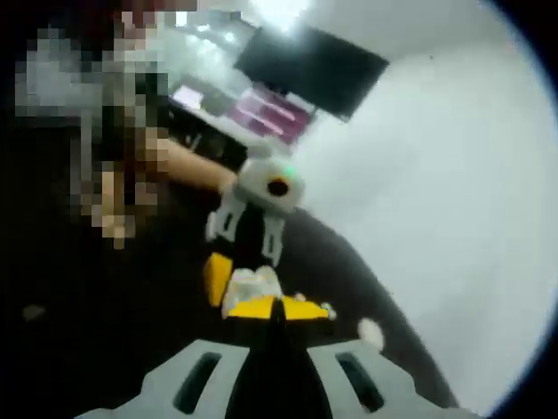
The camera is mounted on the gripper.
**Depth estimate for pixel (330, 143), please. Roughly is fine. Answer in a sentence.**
The distance from the camera to pixel (330, 143) is 144 centimeters.

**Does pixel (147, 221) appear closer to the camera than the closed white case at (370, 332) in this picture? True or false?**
True.

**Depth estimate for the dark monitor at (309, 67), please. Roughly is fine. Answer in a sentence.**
The dark monitor at (309, 67) is at a depth of 62 centimeters.

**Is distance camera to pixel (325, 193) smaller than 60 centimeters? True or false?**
False.

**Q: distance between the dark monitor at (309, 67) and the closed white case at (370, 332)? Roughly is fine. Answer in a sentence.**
The distance of the dark monitor at (309, 67) from the closed white case at (370, 332) is about 88 centimeters.

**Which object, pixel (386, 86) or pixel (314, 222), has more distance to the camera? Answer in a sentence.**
From the camera's viewpoint, the farther of pixel (386, 86) and pixel (314, 222) is pixel (386, 86).

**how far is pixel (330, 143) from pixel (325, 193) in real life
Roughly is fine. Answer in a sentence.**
The distance from pixel (325, 193) to pixel (330, 143) is 51 centimeters.

